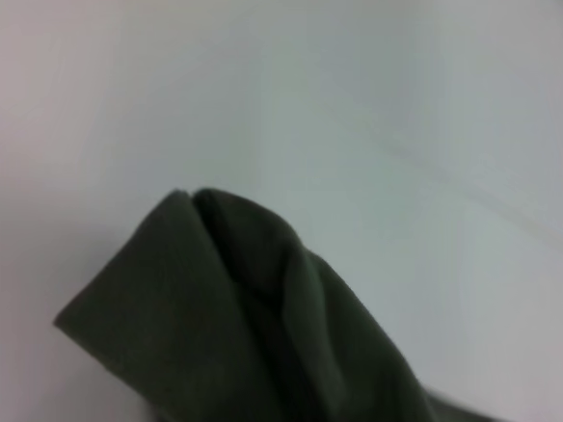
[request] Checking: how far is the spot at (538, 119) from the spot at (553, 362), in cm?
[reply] Roughly 37.6 centimetres in a straight line.
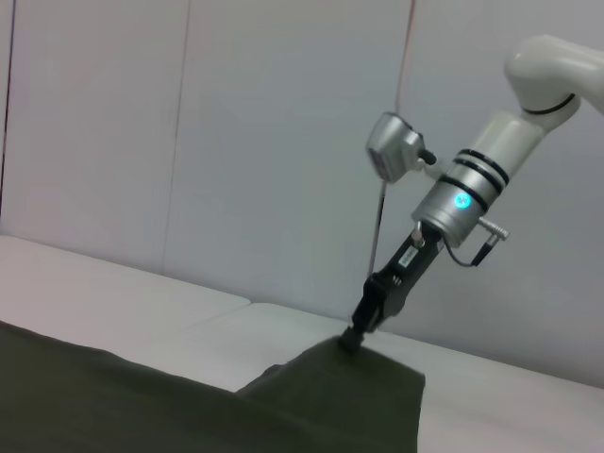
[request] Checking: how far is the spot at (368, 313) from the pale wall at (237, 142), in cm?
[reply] Roughly 43.8 centimetres in a straight line.
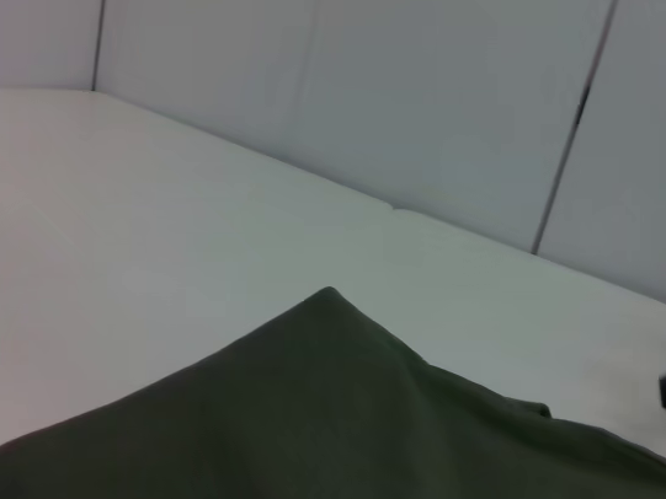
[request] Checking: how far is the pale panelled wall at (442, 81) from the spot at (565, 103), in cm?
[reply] Roughly 15.1 centimetres in a straight line.
